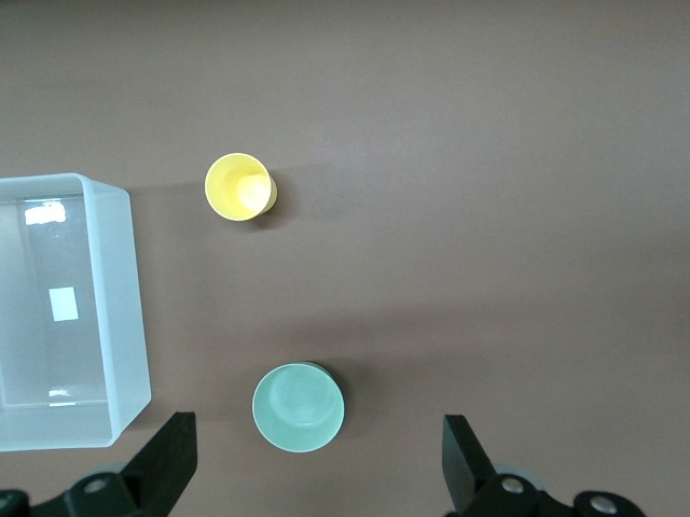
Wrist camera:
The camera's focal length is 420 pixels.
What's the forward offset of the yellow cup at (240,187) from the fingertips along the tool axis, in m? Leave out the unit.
0.402
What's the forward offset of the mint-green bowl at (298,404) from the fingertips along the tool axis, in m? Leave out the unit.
0.405
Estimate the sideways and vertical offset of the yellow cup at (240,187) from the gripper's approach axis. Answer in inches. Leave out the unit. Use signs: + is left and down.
+5.2, -5.0
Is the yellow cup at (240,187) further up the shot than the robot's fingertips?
yes
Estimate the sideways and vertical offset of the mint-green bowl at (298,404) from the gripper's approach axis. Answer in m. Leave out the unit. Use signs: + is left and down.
+0.061, +0.172
